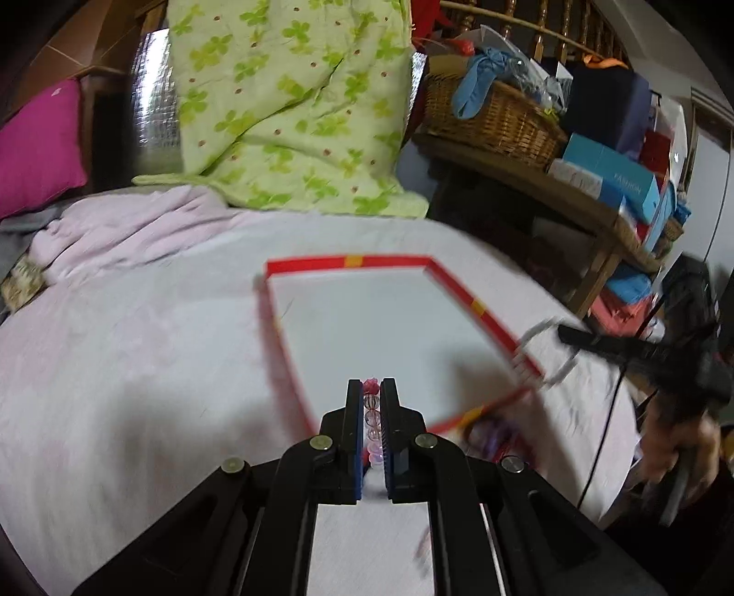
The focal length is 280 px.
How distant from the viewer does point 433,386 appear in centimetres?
26.7

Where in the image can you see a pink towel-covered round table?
[115,367]

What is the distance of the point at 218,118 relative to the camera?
0.567 meters

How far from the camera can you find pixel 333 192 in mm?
720

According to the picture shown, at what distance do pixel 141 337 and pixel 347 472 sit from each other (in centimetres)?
28.8

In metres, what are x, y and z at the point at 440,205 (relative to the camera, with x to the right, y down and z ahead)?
(0.321, -0.477, 1.130)

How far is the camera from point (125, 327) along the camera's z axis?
23.5 cm

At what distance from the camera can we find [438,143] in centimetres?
79.6

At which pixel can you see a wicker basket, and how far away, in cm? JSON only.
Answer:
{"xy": [496, 114], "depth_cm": 55.3}

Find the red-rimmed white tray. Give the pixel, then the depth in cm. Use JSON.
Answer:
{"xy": [390, 263], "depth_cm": 42.5}

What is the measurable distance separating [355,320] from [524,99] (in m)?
0.741

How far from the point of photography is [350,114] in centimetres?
74.8

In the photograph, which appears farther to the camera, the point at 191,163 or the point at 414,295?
the point at 191,163

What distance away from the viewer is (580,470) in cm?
20.8

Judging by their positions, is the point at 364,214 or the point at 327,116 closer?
the point at 364,214

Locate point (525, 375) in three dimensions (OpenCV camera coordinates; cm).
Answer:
(19.5, 7.4, 30.0)

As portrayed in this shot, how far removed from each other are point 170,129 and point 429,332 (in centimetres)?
94.2

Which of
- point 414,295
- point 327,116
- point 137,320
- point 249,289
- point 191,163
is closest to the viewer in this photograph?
point 137,320

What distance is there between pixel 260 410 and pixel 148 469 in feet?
0.373

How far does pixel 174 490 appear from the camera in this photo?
5.42 inches

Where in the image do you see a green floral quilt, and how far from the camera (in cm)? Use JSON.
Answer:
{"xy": [294, 105], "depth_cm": 67.0}
